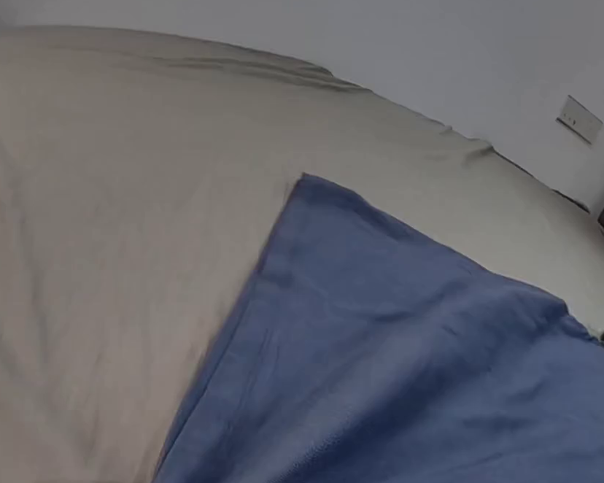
Let me know whether the point at column 168, row 63 is farther from the camera than 50 inches.
a: No b: Yes
a: No
How far off is the point at column 449, row 368 from whoever took this picture?
a: 25.4 inches b: 15.9 inches c: 9.9 inches d: 6.2 inches
c: 9.9 inches
From the camera, how far is the point at column 60, row 384?
a: 2.8 inches b: 4.2 inches c: 6.5 inches
c: 6.5 inches
I'd like the distance from the camera to the point at column 359, row 148.
a: 15.2 inches b: 25.4 inches
b: 25.4 inches
Roughly how far is the point at column 168, row 63 from the point at column 60, row 384 in the actual scene?
a: 30.2 inches b: 54.2 inches c: 97.0 inches
a: 30.2 inches
What's the distance between the point at column 308, row 292 and the point at column 449, row 368?
a: 4.2 inches b: 8.1 inches
a: 4.2 inches
Which is at a greater distance from the camera, the point at column 367, row 44 or the point at column 308, row 292?
a: the point at column 308, row 292 b: the point at column 367, row 44
b: the point at column 367, row 44
